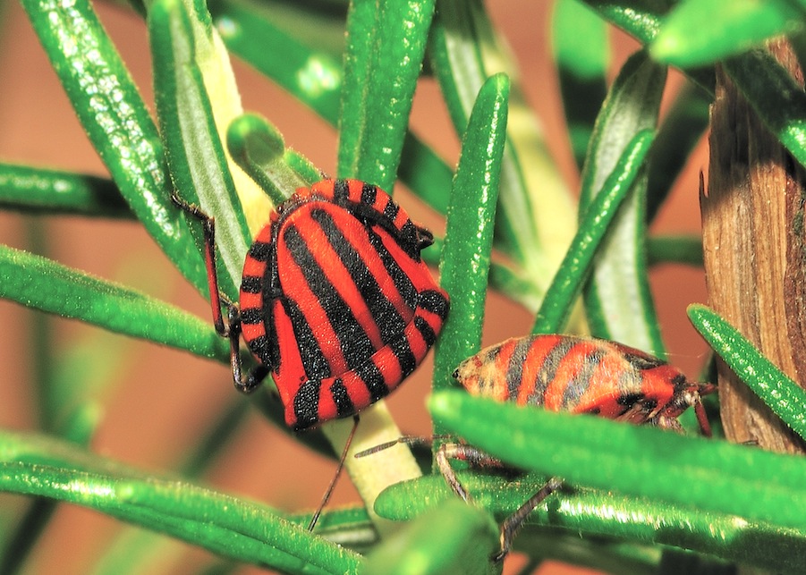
depth to the narrow green leaf at (470, 227) (millimetres): 56
the point at (297, 322) depth estimate (millimetres): 57
the point at (720, 295) depth from viewpoint (millimetres): 54
distance between the narrow green leaf at (470, 227) and the point at (202, 121) (millimetres): 11
